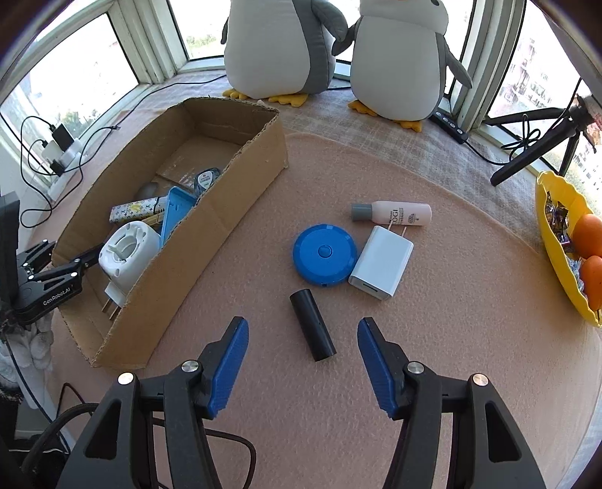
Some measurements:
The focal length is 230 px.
Is the spot at (170, 269) at less than 0.066 m from the camera? Answer: nope
Is the spot at (422, 160) set back farther from the camera than the spot at (347, 281)? Answer: yep
Out of the spot at (324, 350) and the spot at (332, 163), which one is the farther away? Tell me briefly. Answer: The spot at (332, 163) is deeper.
quick q: the spot at (340, 224) under 0.5 m from the cam? Answer: yep
Estimate the camera's range to the spot at (261, 189). Measure in metres. Tell me briefly. Answer: The spot at (261, 189) sits about 0.207 m away.
How far is the spot at (340, 224) located from the spot at (422, 160) in metres? Tell me briefly. Answer: They're about 0.141 m apart.
